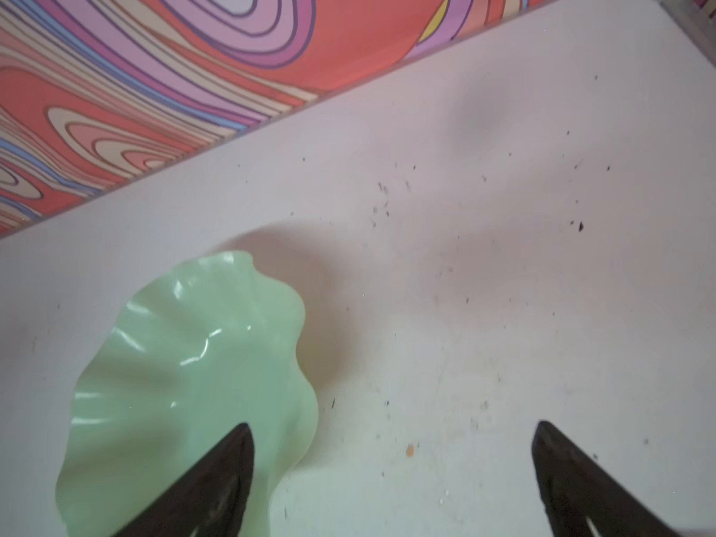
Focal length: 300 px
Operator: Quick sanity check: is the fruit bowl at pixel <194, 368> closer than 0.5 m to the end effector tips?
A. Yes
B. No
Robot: A
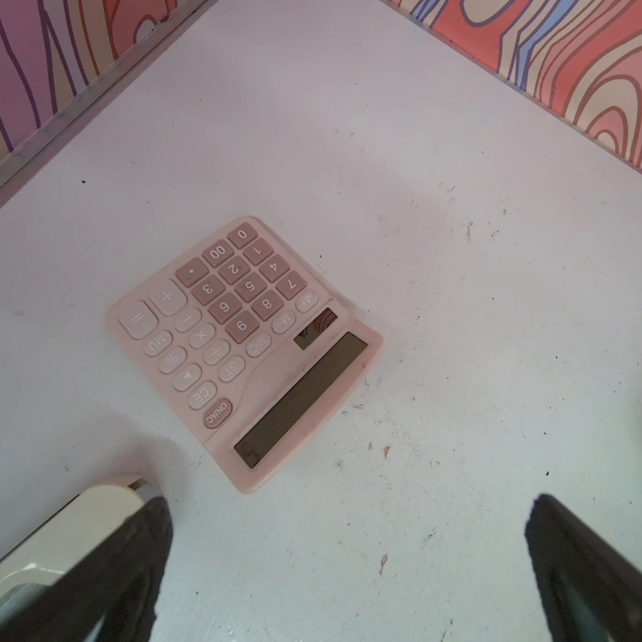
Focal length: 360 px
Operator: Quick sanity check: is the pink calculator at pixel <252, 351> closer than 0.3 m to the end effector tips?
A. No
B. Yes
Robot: B
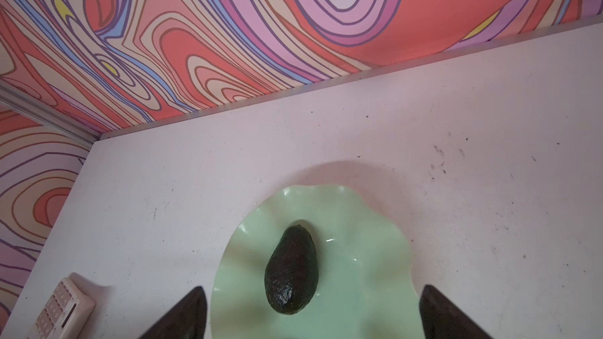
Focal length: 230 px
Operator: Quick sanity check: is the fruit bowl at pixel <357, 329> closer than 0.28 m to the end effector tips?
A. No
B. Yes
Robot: B
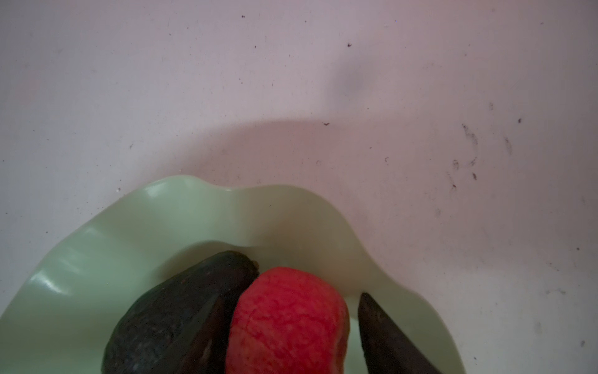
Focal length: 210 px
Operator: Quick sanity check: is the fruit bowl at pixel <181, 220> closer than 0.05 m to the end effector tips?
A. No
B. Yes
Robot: A
